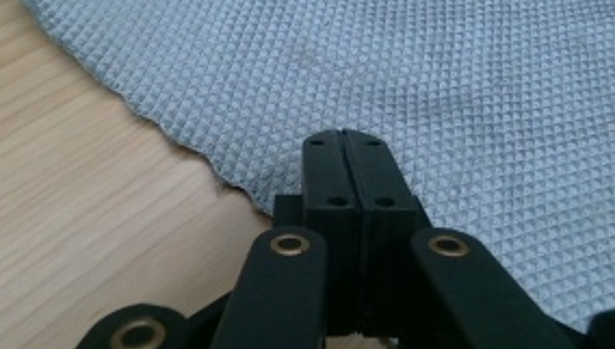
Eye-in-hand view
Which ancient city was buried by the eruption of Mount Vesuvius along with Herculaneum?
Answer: Pompeii
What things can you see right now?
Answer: I can see a textured cloth, a wood-grained surface and my own gripper.
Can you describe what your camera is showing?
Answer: My closed black gripper is over a waffle-textured, bluish-grey cloth that is spread on a light wooden surface.
Say whether the point at (271, 174) sits closer to the lens than the cloth located at (440, 46) does.
Answer: Yes
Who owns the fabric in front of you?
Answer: I can't tell who owns it from the picture.
